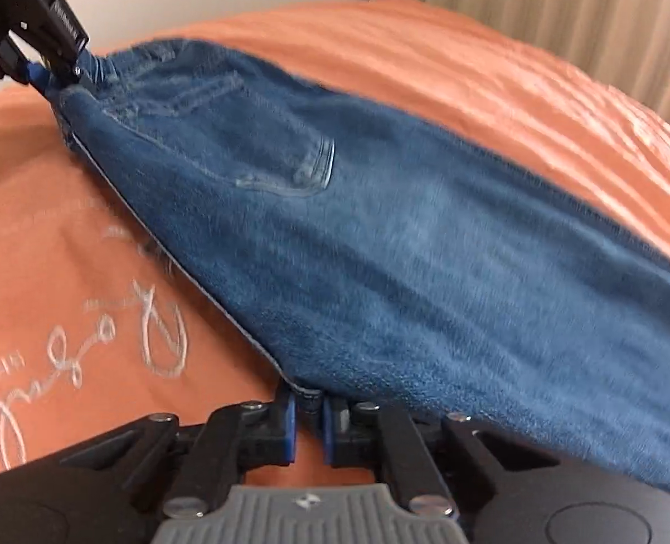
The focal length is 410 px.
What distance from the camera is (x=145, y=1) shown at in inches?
35.20

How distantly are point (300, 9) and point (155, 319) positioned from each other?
0.755 metres

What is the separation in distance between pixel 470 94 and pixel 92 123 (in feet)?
1.326

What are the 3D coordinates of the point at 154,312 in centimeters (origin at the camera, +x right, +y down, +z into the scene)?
(-8.1, 1.8, 17.5)

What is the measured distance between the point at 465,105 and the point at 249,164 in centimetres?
28.8

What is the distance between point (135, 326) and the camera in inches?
6.50

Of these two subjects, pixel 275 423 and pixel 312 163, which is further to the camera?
pixel 312 163

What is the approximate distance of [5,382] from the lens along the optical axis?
0.416 ft

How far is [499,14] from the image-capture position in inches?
53.09

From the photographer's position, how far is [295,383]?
0.130m

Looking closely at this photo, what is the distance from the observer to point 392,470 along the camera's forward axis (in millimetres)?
67

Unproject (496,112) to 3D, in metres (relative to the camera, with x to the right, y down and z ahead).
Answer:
(0.181, -0.178, 0.416)

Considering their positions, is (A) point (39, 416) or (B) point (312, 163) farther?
(B) point (312, 163)

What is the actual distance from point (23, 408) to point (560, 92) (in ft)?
2.533

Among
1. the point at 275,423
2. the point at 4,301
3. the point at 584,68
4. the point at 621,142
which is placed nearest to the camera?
the point at 275,423

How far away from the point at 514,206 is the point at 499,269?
2.66 inches

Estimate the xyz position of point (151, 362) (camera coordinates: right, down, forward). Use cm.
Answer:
(-7.4, 3.6, 15.3)

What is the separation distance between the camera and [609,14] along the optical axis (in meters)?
1.059

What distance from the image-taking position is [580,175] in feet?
1.147

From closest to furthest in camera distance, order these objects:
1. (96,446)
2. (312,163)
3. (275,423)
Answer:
(96,446) < (275,423) < (312,163)

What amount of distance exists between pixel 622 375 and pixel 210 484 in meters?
0.207

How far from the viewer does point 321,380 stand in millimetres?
129

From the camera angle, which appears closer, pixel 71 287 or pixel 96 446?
pixel 96 446
